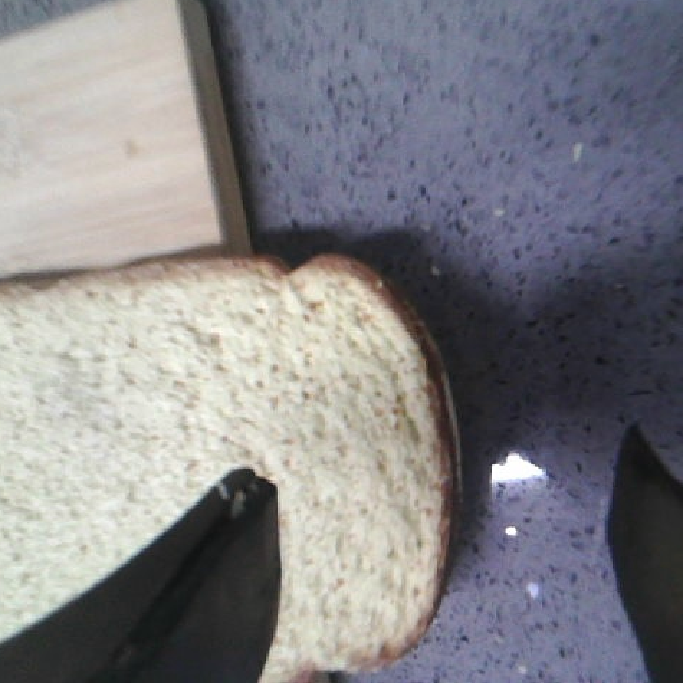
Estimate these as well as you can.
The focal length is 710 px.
Pushing the wooden cutting board at x=102, y=161 leftward: does that bring it nearer the image centre? No
Seen from the wrist camera, if a straight sideways move brings the gripper against the bread at x=137, y=381, which side of the bread at x=137, y=381, left or right, stays untouched? Left
